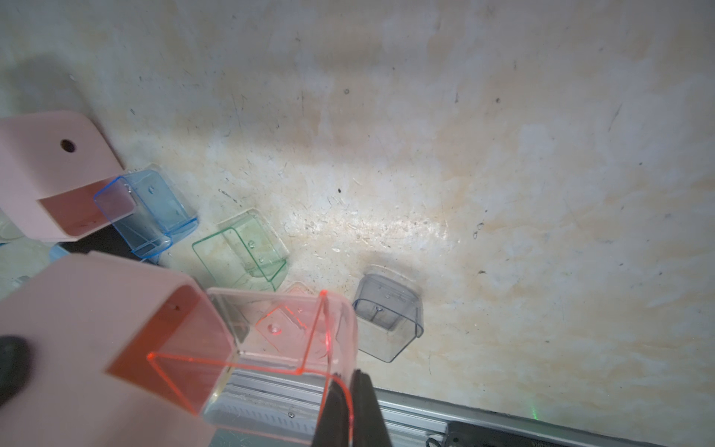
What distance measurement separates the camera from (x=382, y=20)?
4.90 inches

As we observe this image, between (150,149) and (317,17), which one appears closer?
(317,17)

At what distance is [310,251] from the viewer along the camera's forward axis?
0.693 ft

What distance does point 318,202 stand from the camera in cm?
18.5

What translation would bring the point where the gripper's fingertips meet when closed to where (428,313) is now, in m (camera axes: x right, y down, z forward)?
(0.065, 0.011, 0.122)

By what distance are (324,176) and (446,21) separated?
4.00 inches

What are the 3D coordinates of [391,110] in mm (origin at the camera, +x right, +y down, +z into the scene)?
(23, -68, 144)

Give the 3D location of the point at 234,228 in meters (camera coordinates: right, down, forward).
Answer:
(-0.102, -0.007, 0.216)

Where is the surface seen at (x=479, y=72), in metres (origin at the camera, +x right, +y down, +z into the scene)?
(0.064, -0.078, 0.126)

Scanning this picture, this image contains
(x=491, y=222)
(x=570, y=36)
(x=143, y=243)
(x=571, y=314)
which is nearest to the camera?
(x=570, y=36)

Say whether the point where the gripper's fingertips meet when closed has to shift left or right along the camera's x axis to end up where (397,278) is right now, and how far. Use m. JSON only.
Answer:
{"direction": "right", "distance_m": 0.036}

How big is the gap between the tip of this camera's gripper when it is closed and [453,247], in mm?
119

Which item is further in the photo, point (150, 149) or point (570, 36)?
point (150, 149)

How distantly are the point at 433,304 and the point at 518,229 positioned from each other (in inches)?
3.34

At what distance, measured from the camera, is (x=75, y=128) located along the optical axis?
7.08 inches

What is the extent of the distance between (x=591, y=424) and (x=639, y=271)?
180 millimetres

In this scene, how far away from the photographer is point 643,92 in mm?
116

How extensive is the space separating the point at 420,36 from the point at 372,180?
7.5 centimetres

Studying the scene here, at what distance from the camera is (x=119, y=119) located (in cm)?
18.7

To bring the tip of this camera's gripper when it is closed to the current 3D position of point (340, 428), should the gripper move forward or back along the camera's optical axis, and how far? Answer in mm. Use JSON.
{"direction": "back", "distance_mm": 28}

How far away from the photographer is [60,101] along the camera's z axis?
19.1 cm

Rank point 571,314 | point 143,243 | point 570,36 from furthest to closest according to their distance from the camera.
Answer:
point 143,243 > point 571,314 > point 570,36

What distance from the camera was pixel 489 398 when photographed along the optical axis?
25.9 cm

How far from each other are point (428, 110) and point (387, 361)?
8.80 inches

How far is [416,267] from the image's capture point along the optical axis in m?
0.195

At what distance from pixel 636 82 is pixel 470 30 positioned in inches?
3.09

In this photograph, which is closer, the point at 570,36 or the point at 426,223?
the point at 570,36
